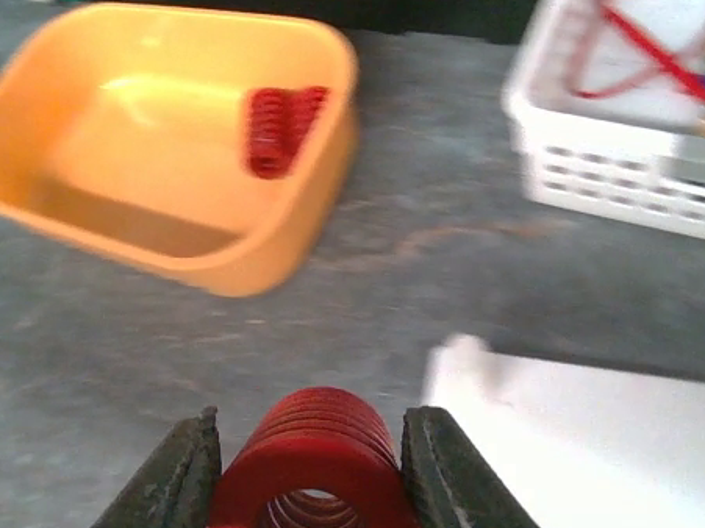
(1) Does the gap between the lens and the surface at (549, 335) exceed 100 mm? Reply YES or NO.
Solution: YES
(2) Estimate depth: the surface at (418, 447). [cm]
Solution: around 8.2 cm
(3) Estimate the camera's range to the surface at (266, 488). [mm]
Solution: around 80 mm
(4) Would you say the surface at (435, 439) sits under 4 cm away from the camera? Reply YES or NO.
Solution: NO
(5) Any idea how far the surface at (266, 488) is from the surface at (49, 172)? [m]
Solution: around 0.394 m
